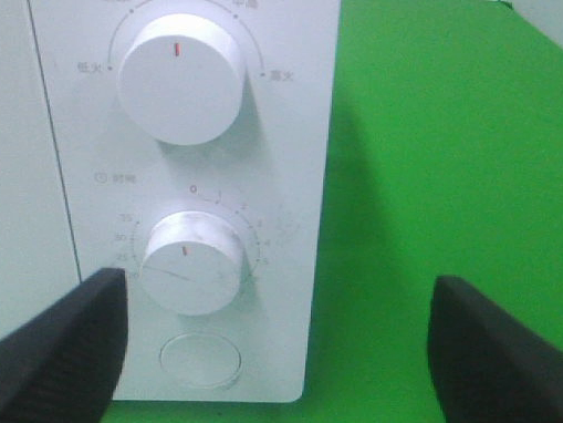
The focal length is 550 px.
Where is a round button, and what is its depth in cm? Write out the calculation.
Position in the image: (199, 360)
Edges: (160, 360), (240, 360)
Span in the image = 240 - 160 = 80 px
Actual span ≈ 3.4 cm
Depth = focal length * actual span / span in the image = 550 * 3.4 / 80 = 23.4 cm
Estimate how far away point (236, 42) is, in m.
0.169
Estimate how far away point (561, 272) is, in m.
0.370
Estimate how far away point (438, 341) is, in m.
0.117
